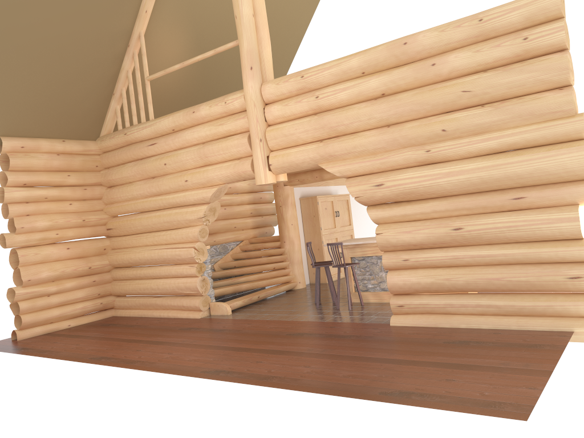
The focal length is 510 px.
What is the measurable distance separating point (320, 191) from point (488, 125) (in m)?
8.21

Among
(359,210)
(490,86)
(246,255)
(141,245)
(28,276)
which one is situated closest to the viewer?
(490,86)

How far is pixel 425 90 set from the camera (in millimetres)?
7632

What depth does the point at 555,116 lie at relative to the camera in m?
6.65

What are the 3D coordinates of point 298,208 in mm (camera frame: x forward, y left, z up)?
(14105, -183, 294)

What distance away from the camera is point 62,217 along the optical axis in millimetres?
11724

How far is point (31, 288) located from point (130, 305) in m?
2.22

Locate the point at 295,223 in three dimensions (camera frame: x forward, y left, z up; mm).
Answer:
(13577, -100, -130)

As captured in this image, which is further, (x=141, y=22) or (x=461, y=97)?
(x=141, y=22)

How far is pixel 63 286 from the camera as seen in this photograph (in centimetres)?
1163

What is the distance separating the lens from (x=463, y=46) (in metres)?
7.40

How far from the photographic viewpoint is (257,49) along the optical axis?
31.3ft

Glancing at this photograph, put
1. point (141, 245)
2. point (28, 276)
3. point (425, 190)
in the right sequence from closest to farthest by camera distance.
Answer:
point (425, 190) < point (28, 276) < point (141, 245)

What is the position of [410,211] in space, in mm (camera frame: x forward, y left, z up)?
(7956, -1862, 112)

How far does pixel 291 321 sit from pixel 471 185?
13.5 ft

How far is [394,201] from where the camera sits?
8102 mm

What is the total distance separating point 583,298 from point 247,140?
615 centimetres

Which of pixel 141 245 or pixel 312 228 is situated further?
pixel 312 228

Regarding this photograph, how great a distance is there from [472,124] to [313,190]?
310 inches

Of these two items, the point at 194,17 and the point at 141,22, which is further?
the point at 194,17

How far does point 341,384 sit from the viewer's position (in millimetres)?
5641

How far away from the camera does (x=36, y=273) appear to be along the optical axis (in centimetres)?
1111

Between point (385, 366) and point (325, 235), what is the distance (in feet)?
26.3
